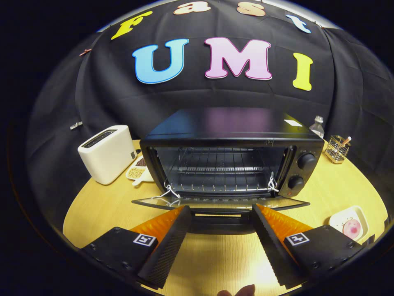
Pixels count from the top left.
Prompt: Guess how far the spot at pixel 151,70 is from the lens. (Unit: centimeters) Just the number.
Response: 59.3

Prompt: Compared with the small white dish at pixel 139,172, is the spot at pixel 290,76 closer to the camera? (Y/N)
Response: N

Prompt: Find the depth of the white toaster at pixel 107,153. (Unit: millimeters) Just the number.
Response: 365

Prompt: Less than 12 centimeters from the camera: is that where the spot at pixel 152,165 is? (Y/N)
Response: N

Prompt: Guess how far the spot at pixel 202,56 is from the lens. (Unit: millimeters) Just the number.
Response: 542

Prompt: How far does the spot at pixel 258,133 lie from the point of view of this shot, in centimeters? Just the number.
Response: 19.3

